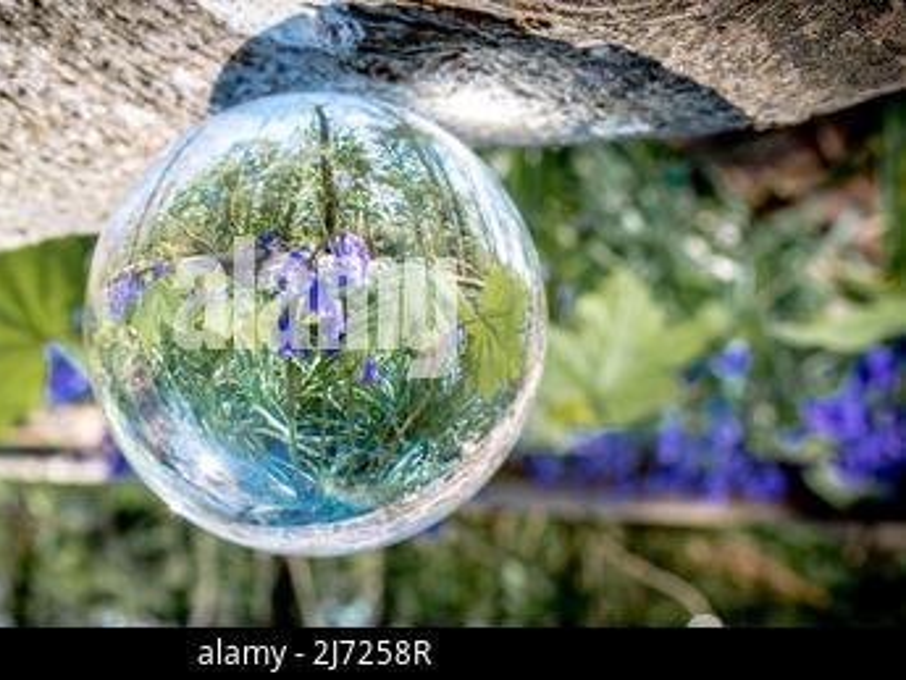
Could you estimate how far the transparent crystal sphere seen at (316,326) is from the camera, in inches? 10.0 in.
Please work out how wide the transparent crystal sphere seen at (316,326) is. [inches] 3.1 in.
